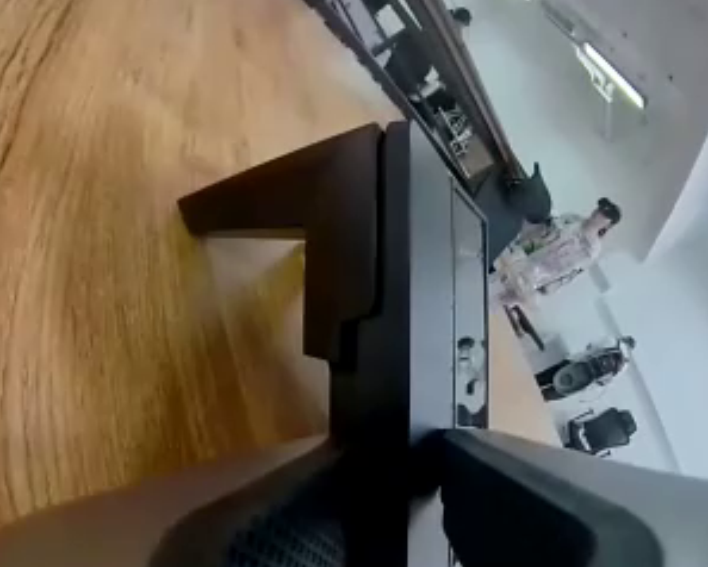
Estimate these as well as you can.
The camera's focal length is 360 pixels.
How much distance lies between the telephone handset at (373, 339) and pixel (690, 253), point to point? Measure in feet. Answer: 17.1 ft.
Pixel (680, 339) — depth? Measure in feet. Answer: 10.8 ft.
Tell me the distance from the viewpoint to the telephone handset at (373, 339). Measure in feet. Answer: 0.3 ft.
Let me check the distance from pixel (292, 22) to pixel (694, 22). Measure in feet. Answer: 13.2 ft.
What's the camera's distance to pixel (690, 253)? Measure in feet. Answer: 10.9 ft.
Work out how far pixel (649, 325) is from pixel (706, 265). Measure in feet. Answer: 3.5 ft.
Distance of pixel (706, 265) from the lens? Measure in feet. Answer: 10.5 ft.
Find the distance between pixel (292, 22) and the camera. Measure in feet. Answer: 1.4 ft.
